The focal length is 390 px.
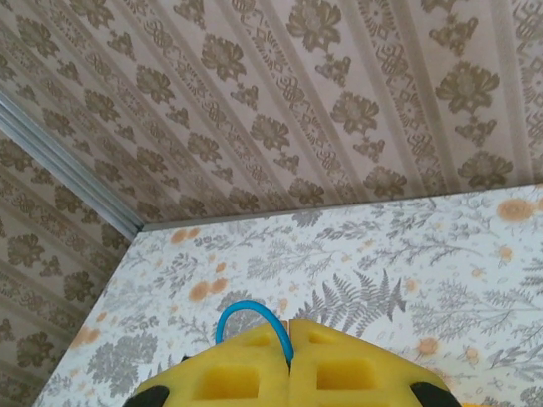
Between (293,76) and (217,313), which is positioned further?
(217,313)

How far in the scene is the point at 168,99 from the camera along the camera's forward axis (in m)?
0.618

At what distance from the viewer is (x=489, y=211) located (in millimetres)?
504

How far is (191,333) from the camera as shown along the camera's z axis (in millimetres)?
627

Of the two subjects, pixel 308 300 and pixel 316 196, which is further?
pixel 316 196

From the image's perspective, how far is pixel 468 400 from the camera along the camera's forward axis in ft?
1.252

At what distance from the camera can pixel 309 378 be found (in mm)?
67

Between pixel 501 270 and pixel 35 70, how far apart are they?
0.768 metres

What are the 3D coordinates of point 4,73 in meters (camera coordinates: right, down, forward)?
(-0.476, -0.232, 0.695)

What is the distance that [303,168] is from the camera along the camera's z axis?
2.100 feet

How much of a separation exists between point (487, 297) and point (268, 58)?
393 millimetres

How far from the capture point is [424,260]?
50.5 centimetres

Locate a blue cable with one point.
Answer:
(250, 304)

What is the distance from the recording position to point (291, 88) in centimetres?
52.5

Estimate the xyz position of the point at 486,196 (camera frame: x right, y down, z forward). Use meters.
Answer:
(0.294, -0.010, 0.521)

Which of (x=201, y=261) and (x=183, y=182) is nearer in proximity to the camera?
(x=201, y=261)

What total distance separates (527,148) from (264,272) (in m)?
0.413

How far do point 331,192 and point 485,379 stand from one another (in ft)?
1.170
